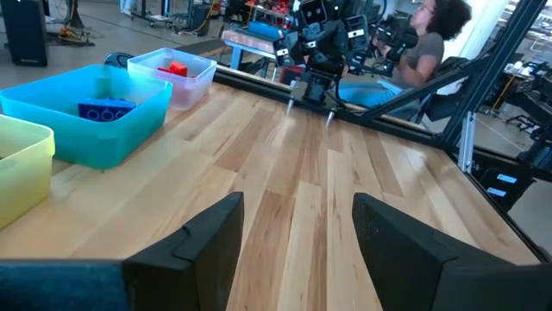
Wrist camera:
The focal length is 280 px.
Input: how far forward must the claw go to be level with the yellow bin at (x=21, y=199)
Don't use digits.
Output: twelve centimetres
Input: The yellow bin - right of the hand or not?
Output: no
